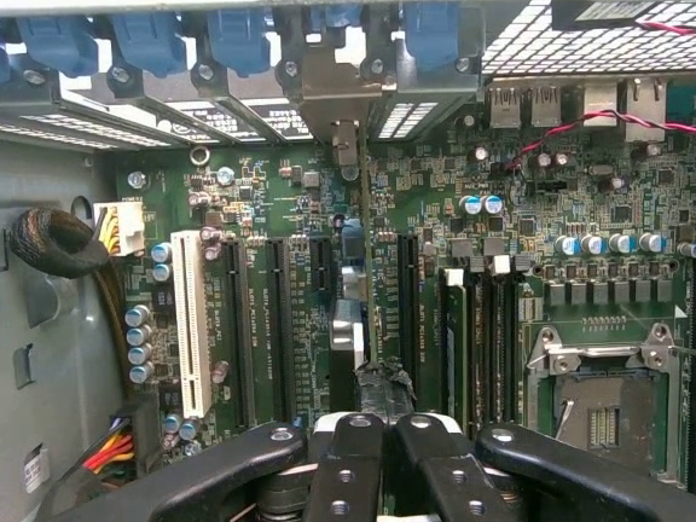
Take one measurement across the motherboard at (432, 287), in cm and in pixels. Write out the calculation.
Real span ≈ 27.4 cm
Edge pixels: (125, 272), (691, 300)
Span in the image = √((691 - 125)² + (300 - 272)²) = 567 px
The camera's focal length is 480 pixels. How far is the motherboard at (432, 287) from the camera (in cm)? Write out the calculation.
Distance = focal length × real span / span in the image = 480 × 27.4 / 567 = 23.2 cm
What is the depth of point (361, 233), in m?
0.173
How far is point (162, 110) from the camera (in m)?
0.132
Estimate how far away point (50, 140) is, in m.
0.174
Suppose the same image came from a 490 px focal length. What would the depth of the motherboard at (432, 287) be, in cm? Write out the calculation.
Distance = focal length × real span / span in the image = 490 × 27.4 / 567 = 23.7 cm
